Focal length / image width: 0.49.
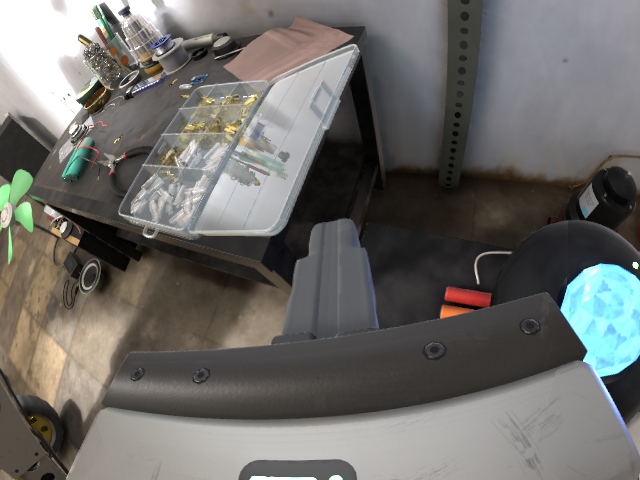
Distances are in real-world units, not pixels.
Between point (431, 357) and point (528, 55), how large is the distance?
1.448ft

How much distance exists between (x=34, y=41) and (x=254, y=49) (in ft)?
2.102

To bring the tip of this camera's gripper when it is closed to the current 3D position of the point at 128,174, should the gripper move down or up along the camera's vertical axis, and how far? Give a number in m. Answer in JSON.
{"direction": "up", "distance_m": 0.073}

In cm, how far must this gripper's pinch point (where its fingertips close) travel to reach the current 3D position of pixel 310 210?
35.0

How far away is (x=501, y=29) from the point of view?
0.284 metres

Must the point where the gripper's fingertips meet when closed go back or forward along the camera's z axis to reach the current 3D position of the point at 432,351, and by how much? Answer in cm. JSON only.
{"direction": "back", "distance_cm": 9.7}

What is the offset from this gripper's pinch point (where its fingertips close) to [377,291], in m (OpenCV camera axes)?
(0.051, 0.053, 0.165)

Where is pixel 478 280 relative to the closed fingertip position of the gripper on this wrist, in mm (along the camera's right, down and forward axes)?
(153, 42, 140)

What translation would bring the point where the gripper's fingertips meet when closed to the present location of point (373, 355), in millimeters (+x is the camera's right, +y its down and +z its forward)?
(3, 23, -94)

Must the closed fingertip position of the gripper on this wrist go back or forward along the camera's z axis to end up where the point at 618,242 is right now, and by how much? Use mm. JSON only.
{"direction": "forward", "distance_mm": 24}

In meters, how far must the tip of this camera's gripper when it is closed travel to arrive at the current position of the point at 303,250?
0.320

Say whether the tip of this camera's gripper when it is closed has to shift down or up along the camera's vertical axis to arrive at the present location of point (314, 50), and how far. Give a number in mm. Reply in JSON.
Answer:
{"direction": "up", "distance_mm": 215}

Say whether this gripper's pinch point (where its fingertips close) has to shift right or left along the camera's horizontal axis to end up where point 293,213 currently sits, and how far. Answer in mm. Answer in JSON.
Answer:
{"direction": "left", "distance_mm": 29}

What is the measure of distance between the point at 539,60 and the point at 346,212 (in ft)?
1.202

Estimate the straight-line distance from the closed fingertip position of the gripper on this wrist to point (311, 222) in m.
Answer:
0.337

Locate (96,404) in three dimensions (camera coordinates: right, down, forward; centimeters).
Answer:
(-53.0, 39.0, 54.6)

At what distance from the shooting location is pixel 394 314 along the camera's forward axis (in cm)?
30.3

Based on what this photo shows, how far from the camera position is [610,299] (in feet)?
0.442

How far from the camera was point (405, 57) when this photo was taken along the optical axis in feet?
1.208

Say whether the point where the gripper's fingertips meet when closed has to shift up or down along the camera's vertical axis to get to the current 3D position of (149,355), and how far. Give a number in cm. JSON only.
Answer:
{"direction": "down", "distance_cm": 3.2}
